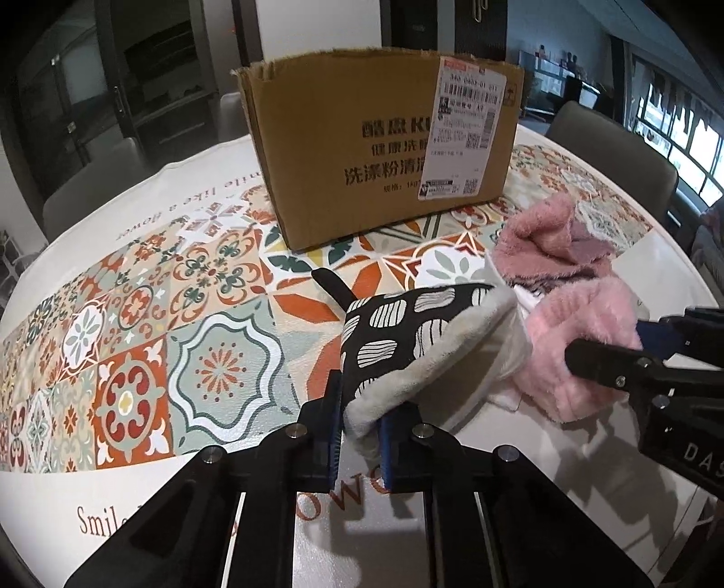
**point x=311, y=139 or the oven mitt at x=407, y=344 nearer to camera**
The nearer one is the oven mitt at x=407, y=344.

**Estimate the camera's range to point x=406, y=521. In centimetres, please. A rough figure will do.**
Depth: 11 cm.

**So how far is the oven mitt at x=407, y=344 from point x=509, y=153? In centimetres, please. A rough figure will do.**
Roughly 24 cm in a straight line.

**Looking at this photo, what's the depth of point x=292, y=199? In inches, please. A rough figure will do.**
The depth is 7 in.

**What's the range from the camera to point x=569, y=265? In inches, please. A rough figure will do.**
Estimated at 7 in.

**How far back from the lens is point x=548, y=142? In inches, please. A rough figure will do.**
Depth: 17 in.

